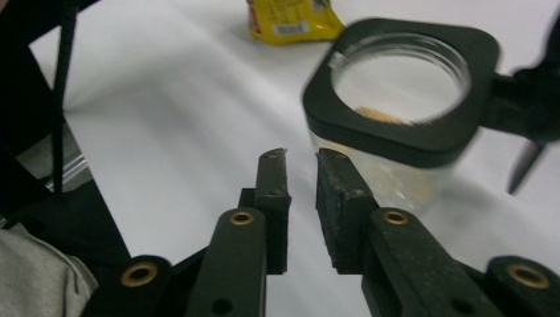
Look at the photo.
> Which one is more in the foreground, the spot at 228,300 or the yellow packet seen at 294,20?
the spot at 228,300
> Quick check: how far is the spot at 31,275 from the yellow packet seen at 294,20? (in centimeters)
29.3 cm
> If I'm looking through this camera, how far away is the spot at 456,175? (in centimeters)
18.0 cm
> Is the camera closer to the spot at 456,53 than to the spot at 31,275? True or false?
true
> I'm trying to tell which is farther from the camera, the spot at 188,45 or the spot at 15,61.
the spot at 15,61
> Is the spot at 127,138 less than 19 cm from the camera? True or false?
false
> What's the length of the vector from the spot at 456,53 to the spot at 456,175? (in centimeters)
8.4 cm
> Judging from the image, how far is the spot at 188,45 from the spot at 228,300? (in centimeters)
32.7 cm
